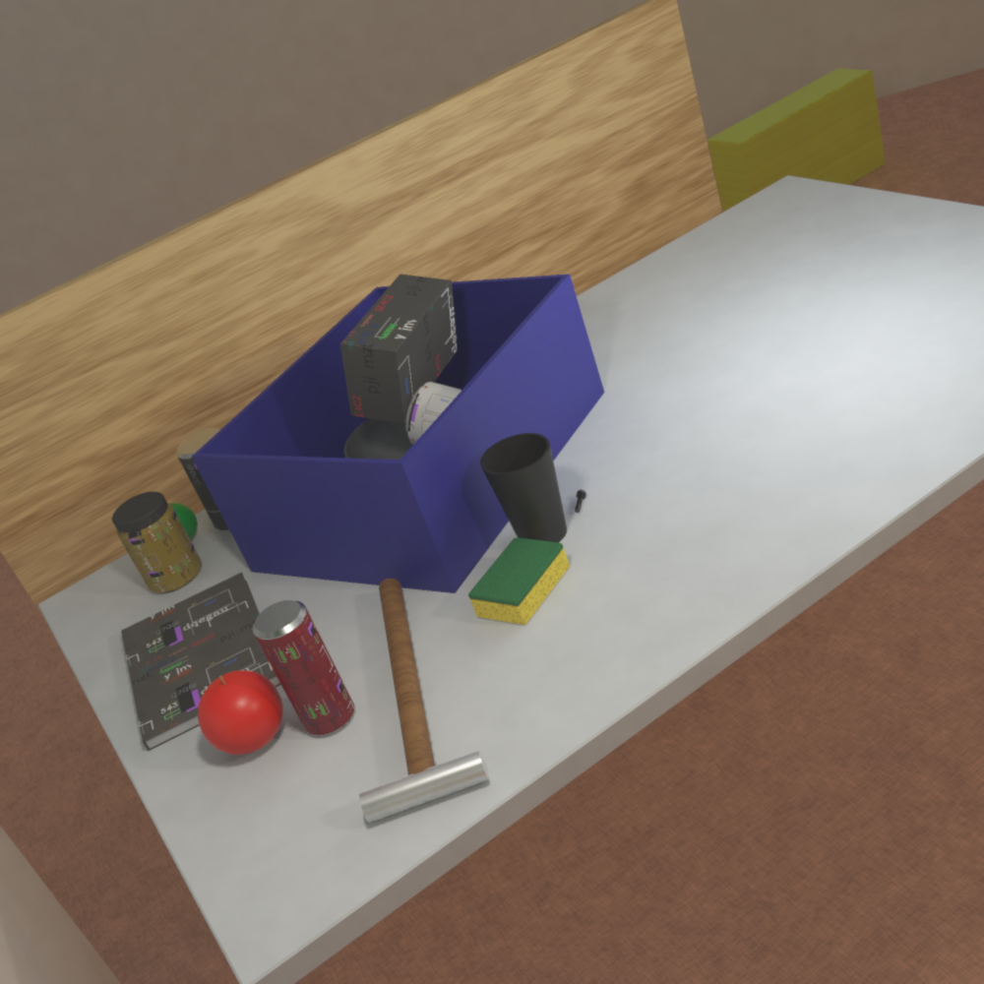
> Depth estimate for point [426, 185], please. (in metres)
1.87 m
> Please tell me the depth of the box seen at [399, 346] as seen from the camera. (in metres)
1.34 m
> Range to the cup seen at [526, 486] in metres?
1.26 m
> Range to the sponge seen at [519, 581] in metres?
1.22 m
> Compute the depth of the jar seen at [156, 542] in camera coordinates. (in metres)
1.43 m
